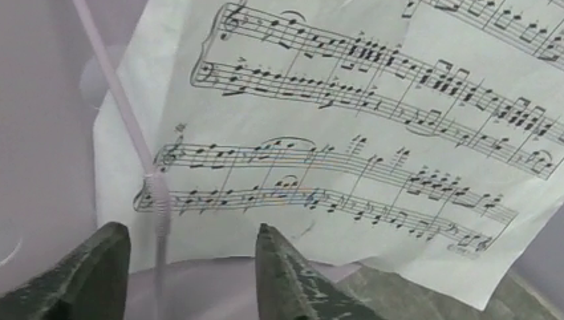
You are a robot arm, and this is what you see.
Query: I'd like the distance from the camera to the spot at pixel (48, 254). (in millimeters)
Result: 152 mm
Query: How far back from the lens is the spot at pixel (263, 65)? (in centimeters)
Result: 17.2 cm
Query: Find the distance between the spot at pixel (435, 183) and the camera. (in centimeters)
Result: 23.2 cm
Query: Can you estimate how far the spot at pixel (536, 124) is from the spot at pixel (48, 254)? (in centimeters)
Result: 17.9 cm
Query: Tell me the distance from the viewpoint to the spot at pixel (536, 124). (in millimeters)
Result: 225 mm
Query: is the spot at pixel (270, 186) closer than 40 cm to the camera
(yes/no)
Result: Yes
